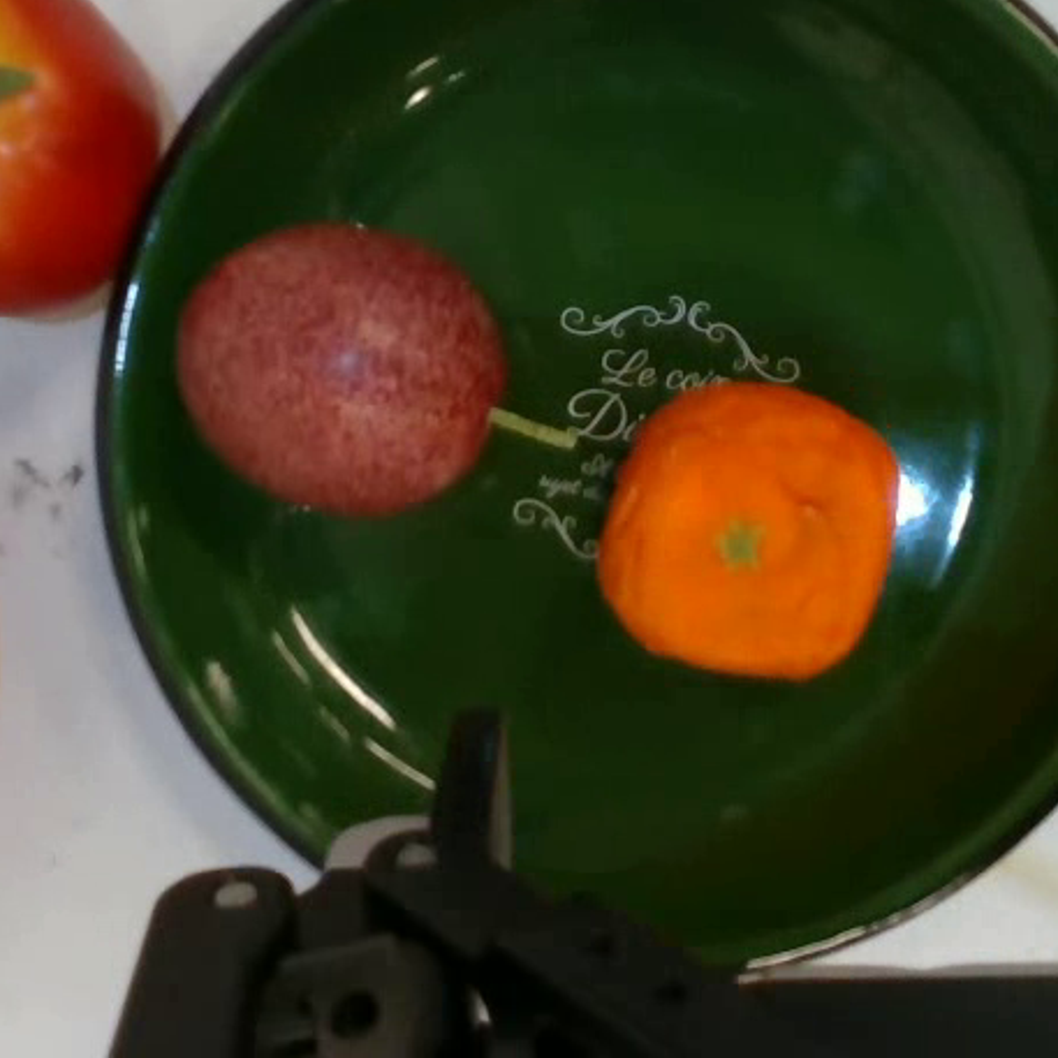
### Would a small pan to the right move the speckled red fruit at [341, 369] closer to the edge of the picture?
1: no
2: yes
2

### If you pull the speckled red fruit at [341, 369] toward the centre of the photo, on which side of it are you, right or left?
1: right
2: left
1

